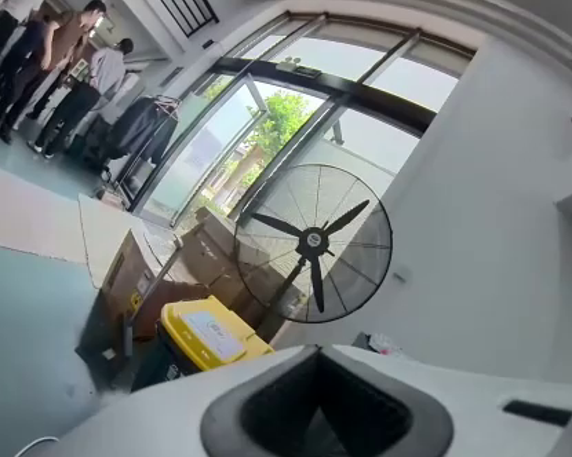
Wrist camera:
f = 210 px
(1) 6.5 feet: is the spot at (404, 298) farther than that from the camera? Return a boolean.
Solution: false
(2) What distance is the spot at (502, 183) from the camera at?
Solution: approx. 3.3 feet
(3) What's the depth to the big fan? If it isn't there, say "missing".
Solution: approx. 3.0 feet
